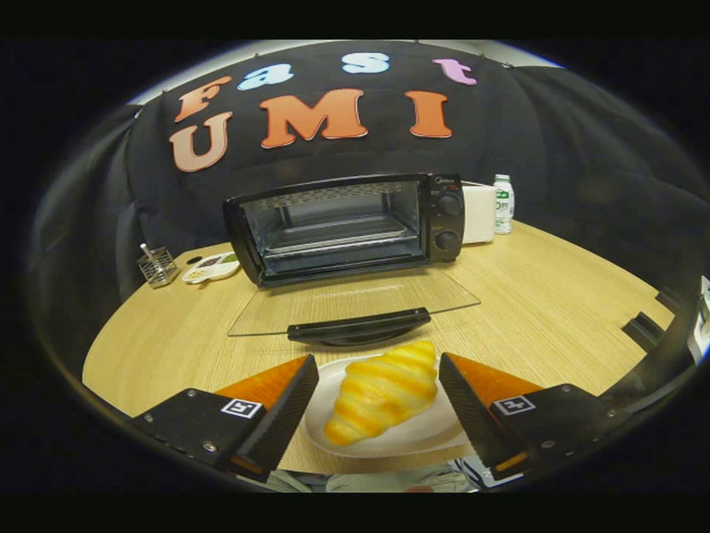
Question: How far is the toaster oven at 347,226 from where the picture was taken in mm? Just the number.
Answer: 520

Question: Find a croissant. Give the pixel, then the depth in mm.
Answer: 383,389, 151 millimeters

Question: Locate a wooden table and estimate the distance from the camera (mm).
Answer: 550,311, 286 millimeters

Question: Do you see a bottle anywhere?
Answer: yes

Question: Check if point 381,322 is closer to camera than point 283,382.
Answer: no

